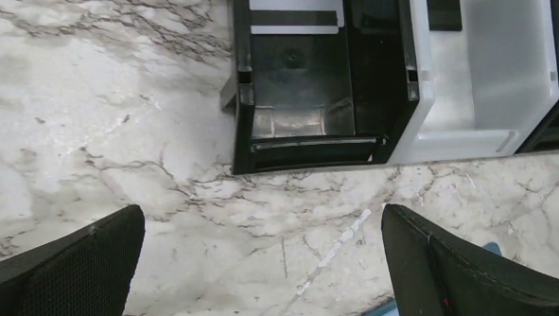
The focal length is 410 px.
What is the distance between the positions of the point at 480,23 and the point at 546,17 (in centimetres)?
6.3

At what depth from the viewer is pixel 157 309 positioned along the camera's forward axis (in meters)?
0.293

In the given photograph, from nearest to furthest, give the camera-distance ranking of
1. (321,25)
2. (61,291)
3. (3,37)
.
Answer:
1. (61,291)
2. (3,37)
3. (321,25)

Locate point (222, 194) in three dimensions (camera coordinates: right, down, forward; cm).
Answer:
(-4.3, 2.8, 31.0)

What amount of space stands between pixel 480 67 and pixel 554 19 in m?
0.070

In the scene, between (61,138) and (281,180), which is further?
(281,180)

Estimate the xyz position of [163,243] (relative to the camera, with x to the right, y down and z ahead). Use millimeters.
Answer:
(-84, 62, 296)

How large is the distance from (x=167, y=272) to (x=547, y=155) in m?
0.367

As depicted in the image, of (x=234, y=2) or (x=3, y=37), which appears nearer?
(x=234, y=2)

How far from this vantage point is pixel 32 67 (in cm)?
28.0

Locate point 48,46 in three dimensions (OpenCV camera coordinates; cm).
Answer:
(-16.0, -7.7, 28.4)

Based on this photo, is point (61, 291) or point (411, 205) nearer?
point (61, 291)

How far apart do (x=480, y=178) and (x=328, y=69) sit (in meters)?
0.175

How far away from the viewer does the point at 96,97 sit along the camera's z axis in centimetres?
29.0

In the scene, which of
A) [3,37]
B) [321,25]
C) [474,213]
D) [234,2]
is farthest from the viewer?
[474,213]

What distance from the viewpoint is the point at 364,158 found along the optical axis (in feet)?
0.999

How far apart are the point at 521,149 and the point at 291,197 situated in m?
0.199

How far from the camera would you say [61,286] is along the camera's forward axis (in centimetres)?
9.2

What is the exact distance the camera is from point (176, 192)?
301mm

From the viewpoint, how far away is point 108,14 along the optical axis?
0.295 m

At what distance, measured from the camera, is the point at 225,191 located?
310mm

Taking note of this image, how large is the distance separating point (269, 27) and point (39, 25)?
16.3cm

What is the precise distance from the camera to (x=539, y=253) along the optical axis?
387mm
